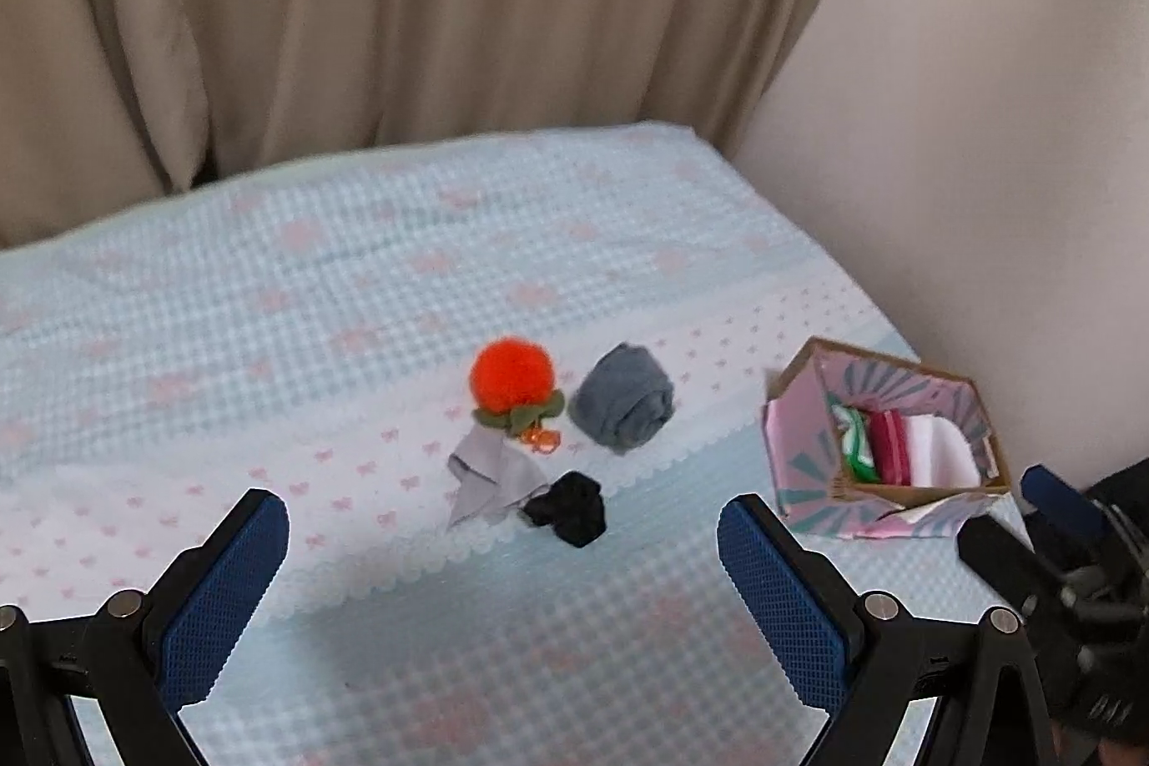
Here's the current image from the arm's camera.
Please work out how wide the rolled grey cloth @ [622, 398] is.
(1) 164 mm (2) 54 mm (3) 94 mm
(3)
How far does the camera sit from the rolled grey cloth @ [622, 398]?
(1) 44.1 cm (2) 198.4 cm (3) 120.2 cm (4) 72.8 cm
(1)
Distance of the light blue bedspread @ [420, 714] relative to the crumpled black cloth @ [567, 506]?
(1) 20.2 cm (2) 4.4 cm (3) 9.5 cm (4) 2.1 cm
(1)
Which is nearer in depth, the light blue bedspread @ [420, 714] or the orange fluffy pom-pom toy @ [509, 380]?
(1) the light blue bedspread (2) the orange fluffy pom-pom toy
(1)
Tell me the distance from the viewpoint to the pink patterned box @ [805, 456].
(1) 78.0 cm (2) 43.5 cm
(2)
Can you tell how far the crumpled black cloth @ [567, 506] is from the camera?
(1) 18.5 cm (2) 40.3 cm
(2)
